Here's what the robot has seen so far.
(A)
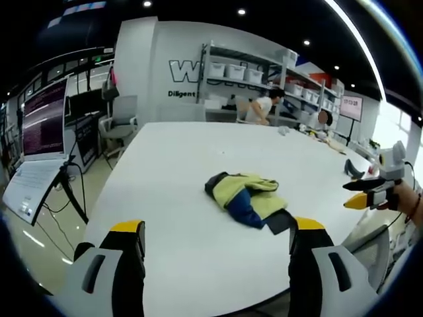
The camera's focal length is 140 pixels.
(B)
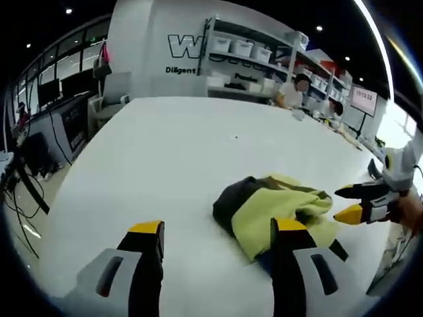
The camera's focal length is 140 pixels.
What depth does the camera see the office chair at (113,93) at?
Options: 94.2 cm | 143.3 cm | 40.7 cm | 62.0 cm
143.3 cm
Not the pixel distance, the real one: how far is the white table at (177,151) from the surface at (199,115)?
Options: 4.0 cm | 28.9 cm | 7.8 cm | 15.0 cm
28.9 cm
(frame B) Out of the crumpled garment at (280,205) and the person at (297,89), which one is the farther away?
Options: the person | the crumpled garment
the person
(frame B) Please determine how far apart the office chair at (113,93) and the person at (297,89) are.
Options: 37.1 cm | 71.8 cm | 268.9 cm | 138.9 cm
268.9 cm
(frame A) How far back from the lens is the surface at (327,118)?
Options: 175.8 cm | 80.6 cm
175.8 cm
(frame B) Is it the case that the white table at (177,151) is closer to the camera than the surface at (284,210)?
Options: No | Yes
No
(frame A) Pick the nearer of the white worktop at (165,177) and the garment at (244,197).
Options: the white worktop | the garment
the garment
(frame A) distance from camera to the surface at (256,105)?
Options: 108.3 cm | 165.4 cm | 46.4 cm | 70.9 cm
165.4 cm
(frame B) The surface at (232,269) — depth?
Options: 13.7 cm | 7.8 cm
13.7 cm
